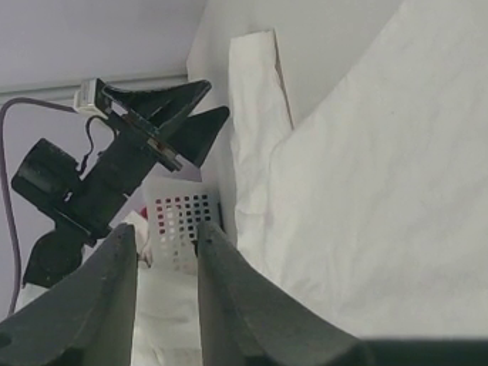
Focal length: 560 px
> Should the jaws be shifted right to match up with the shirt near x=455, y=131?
yes
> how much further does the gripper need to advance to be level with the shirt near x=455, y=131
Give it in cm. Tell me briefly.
Still 7.7 cm.
